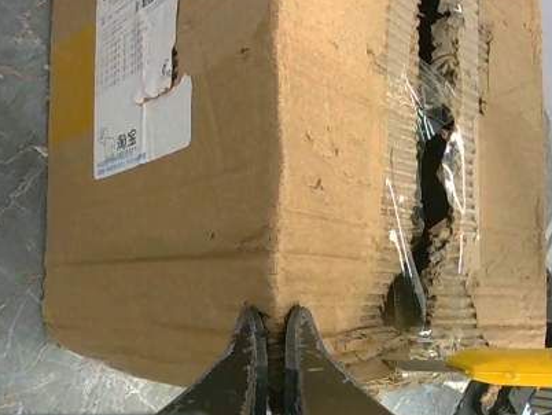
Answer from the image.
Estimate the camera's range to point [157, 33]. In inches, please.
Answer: Along the camera's viewing axis, point [157, 33] is 7.2 in out.
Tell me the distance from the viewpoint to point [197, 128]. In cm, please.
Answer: From the viewpoint of this photo, point [197, 128] is 16.0 cm away.
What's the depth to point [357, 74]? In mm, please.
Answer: Along the camera's viewing axis, point [357, 74] is 159 mm out.
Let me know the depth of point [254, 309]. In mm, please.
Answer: The z-distance from the camera to point [254, 309] is 134 mm.
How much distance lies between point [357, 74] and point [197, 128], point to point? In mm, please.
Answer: In the real scene, point [357, 74] and point [197, 128] are separated by 49 mm, point to point.
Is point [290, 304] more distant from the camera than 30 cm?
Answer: No
